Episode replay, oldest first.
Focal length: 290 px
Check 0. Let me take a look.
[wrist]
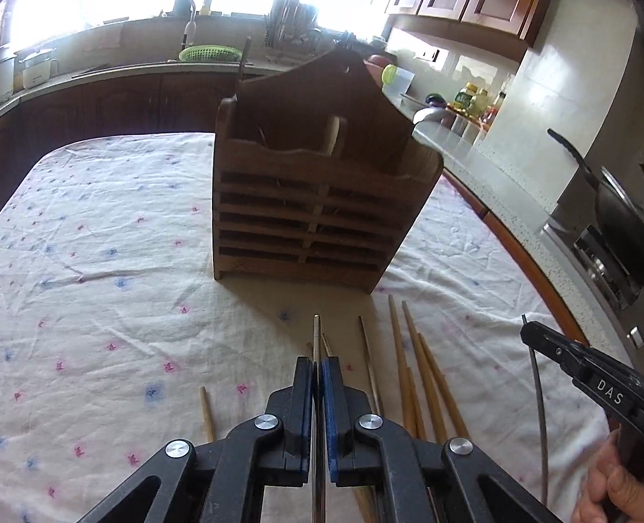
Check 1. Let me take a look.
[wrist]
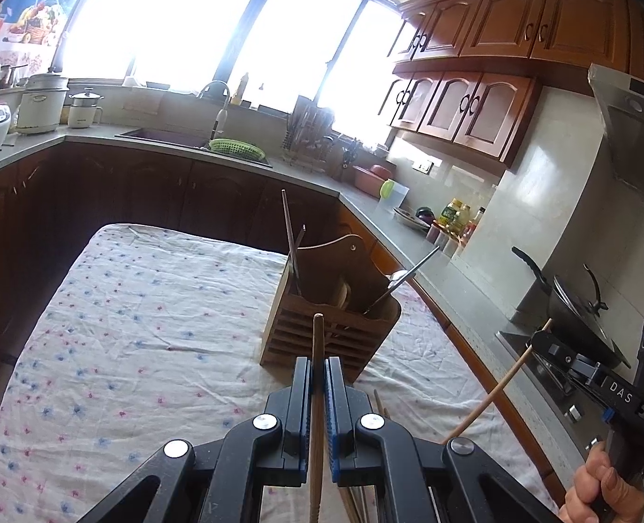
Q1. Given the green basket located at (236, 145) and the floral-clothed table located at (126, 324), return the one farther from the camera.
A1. green basket

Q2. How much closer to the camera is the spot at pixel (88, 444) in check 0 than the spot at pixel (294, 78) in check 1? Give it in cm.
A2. 157.1

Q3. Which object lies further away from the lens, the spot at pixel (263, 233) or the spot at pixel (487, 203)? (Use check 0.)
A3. spot at pixel (487, 203)

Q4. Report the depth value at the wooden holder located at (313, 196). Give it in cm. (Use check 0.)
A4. 22.3

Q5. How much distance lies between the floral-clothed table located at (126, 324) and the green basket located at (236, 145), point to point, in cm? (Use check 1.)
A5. 132.6

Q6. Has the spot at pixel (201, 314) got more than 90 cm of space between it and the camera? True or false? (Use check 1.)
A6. false

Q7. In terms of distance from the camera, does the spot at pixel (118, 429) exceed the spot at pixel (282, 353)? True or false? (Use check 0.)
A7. false

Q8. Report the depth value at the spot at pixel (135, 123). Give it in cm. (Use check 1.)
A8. 148.6

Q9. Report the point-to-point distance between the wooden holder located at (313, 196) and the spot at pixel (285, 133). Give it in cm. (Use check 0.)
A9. 6.3

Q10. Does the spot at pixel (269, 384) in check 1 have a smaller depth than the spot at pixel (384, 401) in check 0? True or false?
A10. false

